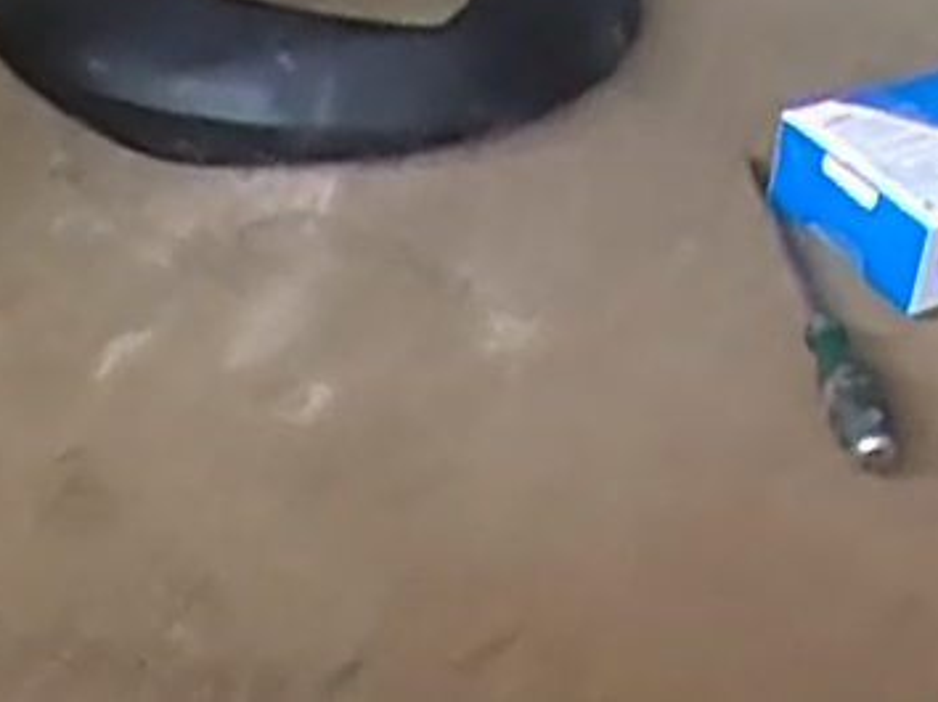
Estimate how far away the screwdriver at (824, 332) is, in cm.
110.5
